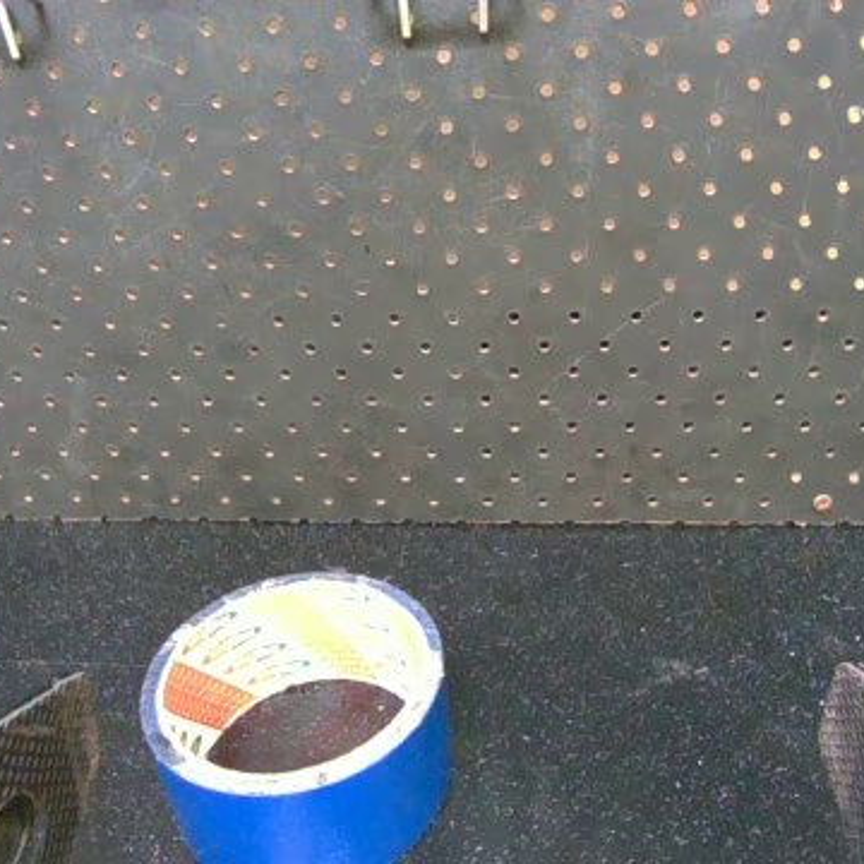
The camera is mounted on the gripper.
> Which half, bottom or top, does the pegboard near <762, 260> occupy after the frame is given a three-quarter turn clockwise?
Top
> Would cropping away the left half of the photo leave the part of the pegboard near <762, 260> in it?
Yes
